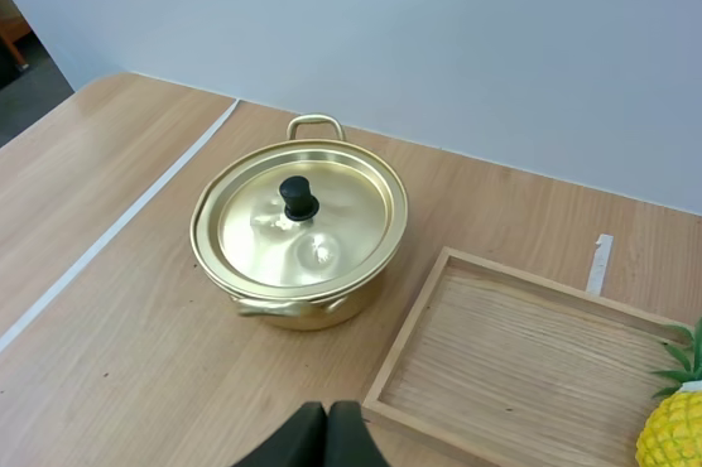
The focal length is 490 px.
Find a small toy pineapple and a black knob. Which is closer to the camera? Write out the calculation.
Small toy pineapple: at (692, 443), depth ≈ 27.6 cm
Black knob: at (298, 198), depth ≈ 35.9 cm
Comparison: 27.6 < 35.9
Closer: small toy pineapple
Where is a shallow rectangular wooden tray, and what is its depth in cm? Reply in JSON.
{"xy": [522, 376], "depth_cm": 36.6}
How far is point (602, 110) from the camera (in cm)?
42.2
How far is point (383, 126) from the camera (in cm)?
54.5
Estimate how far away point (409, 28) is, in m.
0.439
